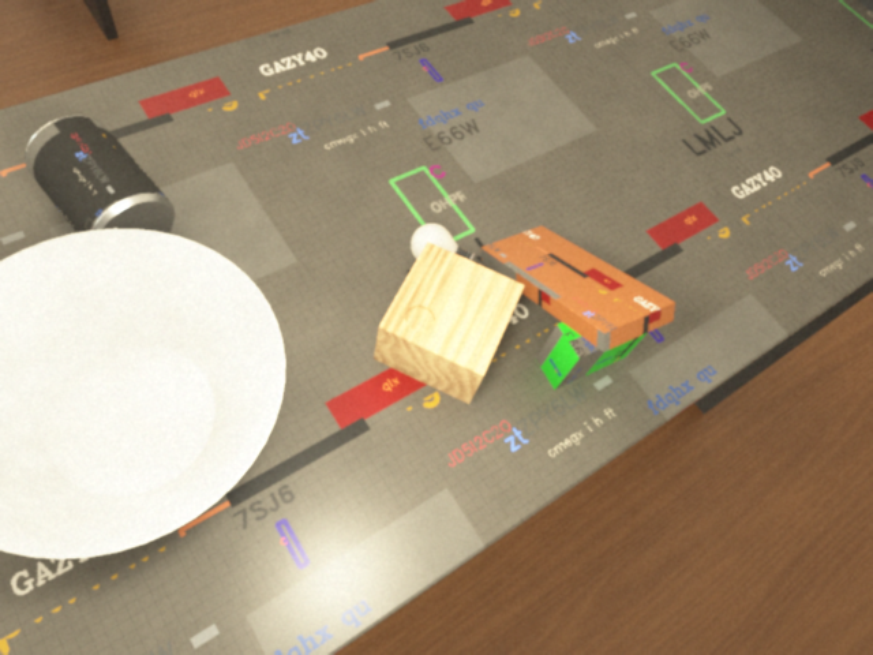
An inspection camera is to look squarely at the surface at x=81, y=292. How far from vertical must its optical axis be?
55 degrees.
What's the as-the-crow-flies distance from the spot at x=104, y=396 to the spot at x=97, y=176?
0.17m.
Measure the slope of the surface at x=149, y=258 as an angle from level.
56 degrees.
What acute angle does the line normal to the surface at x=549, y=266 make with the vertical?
31 degrees.
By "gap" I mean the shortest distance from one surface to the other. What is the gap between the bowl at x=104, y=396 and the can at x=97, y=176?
0.03m.
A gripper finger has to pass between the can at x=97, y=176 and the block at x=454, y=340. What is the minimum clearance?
0.20m.
